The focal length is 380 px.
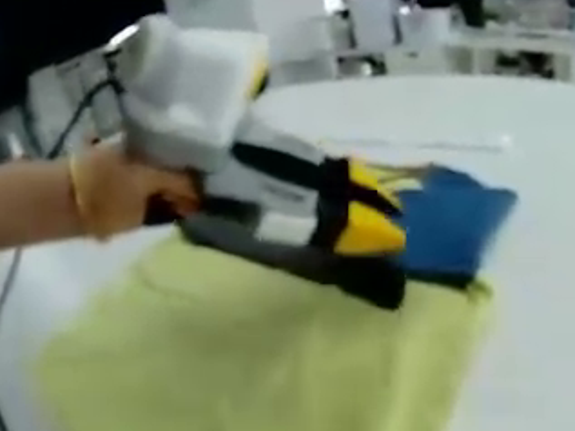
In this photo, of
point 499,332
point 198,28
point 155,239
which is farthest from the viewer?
point 198,28

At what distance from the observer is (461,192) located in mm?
349

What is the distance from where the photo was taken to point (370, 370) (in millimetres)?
201

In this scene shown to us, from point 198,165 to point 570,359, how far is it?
0.236 meters

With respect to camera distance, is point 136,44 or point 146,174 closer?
point 136,44

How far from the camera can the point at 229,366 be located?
237 mm

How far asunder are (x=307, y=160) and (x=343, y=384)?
14.7cm

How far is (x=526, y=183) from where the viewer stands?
1.136 ft

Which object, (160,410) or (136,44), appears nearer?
(136,44)

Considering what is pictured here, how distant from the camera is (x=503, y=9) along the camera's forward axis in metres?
4.514

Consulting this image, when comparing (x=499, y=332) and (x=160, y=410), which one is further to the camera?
(x=160, y=410)

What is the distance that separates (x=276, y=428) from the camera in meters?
0.184

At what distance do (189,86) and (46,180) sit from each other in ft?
0.379

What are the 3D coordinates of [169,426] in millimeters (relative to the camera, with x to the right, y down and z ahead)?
(-80, 126, 205)

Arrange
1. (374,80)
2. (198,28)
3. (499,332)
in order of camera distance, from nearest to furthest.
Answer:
(499,332) < (374,80) < (198,28)

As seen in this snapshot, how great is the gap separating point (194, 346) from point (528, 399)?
0.737 ft

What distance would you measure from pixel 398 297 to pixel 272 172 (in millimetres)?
118

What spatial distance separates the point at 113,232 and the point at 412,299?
20.4 centimetres

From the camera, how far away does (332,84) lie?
3.817 ft

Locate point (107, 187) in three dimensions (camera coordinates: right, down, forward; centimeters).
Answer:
(-10.8, -2.0, 21.0)

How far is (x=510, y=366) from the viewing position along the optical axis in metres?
0.172

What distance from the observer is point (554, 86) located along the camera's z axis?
738 millimetres

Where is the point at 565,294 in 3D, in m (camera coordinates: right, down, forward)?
(0.186, 0.048, 0.203)
